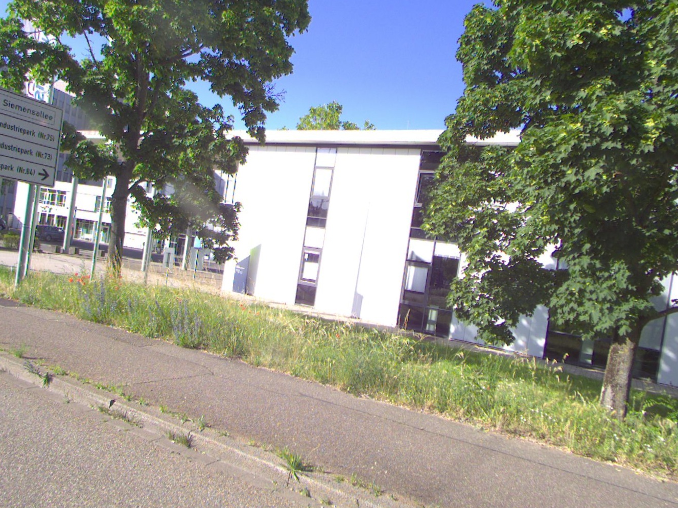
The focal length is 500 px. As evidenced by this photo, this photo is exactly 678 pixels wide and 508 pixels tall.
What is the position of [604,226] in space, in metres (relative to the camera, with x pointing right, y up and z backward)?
(3.16, 0.31, -6.24)

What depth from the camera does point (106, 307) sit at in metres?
8.96

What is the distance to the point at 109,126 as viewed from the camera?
13.6 m

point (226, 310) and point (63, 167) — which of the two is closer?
point (226, 310)

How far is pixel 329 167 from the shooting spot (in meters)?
24.5

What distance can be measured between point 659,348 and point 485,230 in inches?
498

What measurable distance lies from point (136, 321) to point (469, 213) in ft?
19.7

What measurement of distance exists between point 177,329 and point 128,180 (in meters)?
7.78

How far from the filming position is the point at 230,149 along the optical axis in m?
12.4

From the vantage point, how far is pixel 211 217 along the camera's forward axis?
1463 centimetres

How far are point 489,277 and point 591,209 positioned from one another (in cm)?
504

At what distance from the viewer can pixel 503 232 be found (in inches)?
360

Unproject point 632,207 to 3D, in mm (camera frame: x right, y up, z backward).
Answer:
(4015, 613, -7189)

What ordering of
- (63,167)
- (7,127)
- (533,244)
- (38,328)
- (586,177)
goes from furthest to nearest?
1. (63,167)
2. (7,127)
3. (533,244)
4. (38,328)
5. (586,177)

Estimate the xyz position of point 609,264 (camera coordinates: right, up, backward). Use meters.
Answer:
(3.40, -0.13, -6.56)

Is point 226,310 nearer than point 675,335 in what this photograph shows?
Yes

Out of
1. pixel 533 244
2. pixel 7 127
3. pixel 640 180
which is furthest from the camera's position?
pixel 7 127

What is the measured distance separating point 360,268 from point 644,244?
16924 mm

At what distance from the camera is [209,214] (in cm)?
1535

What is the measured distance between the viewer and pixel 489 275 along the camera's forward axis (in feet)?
34.9

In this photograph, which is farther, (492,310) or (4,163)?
(4,163)

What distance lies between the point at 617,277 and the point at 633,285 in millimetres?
233

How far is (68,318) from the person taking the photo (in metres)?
8.91
